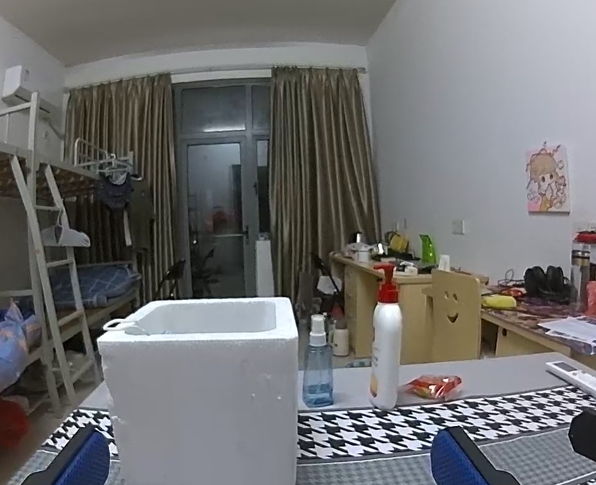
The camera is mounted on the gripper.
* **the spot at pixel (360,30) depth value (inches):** 146.2
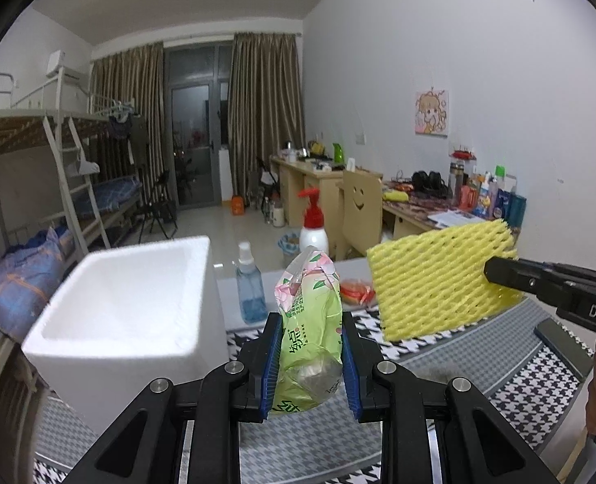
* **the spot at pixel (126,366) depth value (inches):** 4.5
